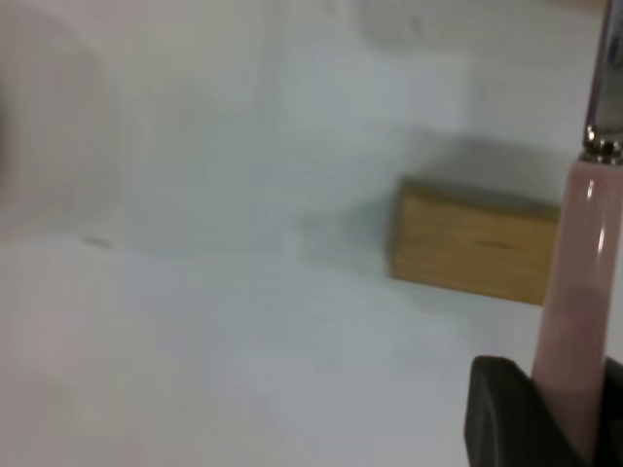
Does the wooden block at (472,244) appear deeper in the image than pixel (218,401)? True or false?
false
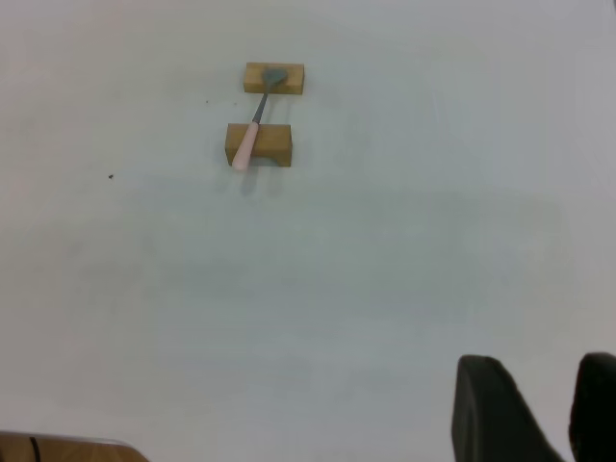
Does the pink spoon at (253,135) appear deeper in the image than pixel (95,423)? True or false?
true
